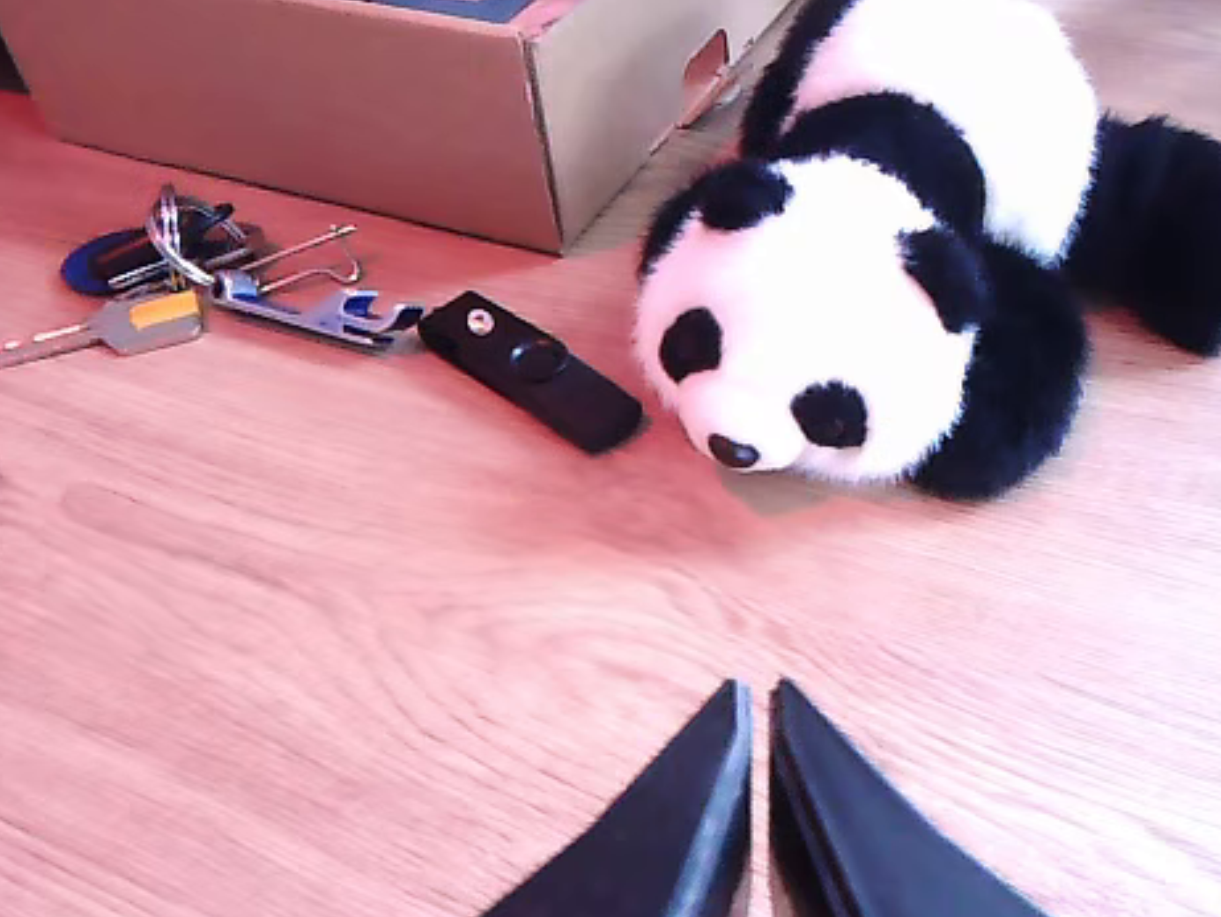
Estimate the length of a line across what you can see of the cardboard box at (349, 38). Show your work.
Actual size: about 25.2 cm
Endpoints: (6, 38), (757, 38)
Size in the image = 757 - 6 = 751 px
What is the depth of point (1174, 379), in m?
0.311
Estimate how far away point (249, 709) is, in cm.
24.9
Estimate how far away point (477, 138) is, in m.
0.338
